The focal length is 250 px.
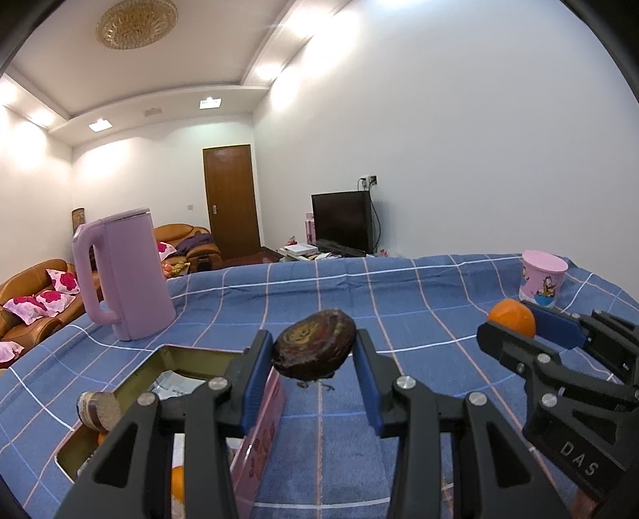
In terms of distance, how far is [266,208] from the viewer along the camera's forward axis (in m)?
4.084

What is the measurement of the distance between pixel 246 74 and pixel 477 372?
148.90 inches

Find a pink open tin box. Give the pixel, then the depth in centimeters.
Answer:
[262, 433], 14.4 centimeters

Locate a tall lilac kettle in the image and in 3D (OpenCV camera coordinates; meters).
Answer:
[126, 276], at (-0.312, 0.022, 0.309)

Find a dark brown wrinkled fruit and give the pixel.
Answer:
(314,345)

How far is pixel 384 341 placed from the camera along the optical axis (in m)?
0.297

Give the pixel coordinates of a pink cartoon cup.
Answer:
[542, 276]

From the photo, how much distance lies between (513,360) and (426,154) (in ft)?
4.669

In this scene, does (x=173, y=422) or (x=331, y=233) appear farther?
(x=331, y=233)

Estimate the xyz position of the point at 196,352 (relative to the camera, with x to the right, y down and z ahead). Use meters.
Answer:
(-0.131, 0.098, 0.228)

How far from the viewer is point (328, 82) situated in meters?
1.833

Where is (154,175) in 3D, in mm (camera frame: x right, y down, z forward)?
(-2752, -1467, 3311)

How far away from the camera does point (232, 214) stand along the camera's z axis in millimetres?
4146

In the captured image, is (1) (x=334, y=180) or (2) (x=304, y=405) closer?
(2) (x=304, y=405)

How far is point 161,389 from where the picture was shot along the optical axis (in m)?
0.207

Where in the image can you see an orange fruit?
(178, 481)

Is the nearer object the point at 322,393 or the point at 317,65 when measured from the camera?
the point at 322,393

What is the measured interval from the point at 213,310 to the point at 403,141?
144.6cm

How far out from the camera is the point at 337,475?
0.125 m

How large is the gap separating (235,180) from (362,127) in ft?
10.036

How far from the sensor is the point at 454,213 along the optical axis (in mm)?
1165

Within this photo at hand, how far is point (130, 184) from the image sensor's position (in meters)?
3.106
